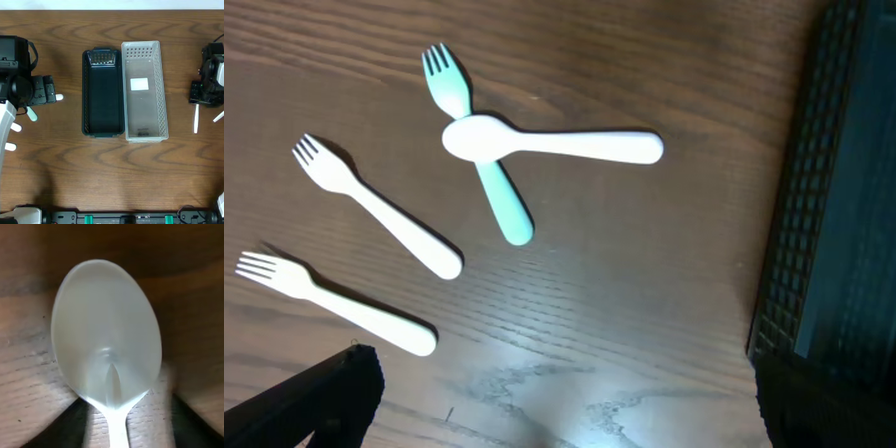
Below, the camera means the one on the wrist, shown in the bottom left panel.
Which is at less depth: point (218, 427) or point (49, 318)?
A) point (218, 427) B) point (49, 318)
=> B
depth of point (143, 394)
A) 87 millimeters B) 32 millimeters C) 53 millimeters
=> A
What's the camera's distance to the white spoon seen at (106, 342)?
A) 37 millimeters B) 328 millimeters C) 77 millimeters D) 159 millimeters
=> C
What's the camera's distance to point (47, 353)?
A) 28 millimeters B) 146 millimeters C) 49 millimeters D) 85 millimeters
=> D
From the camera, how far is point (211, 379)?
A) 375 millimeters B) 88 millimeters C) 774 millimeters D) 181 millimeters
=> B
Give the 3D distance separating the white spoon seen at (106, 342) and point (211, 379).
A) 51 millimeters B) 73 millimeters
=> A
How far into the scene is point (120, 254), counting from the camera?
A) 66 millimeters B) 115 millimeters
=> A
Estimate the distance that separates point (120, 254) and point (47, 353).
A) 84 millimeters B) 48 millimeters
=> B
